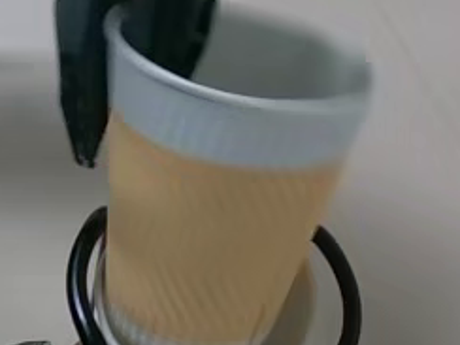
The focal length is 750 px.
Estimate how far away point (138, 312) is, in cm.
21.4
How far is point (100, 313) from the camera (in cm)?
22.9
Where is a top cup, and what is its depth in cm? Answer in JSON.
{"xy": [227, 159], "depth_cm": 17.1}
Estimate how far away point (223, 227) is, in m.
0.186
